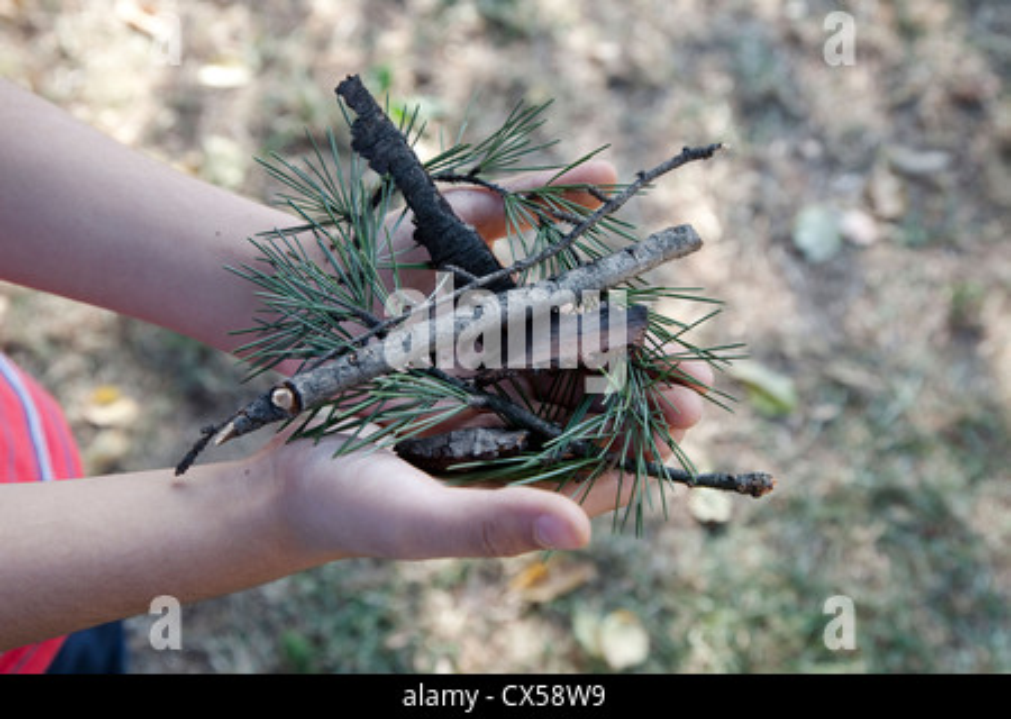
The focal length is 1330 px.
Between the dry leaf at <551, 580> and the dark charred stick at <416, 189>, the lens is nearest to the dark charred stick.
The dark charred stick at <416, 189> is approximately 1.1 cm in width.
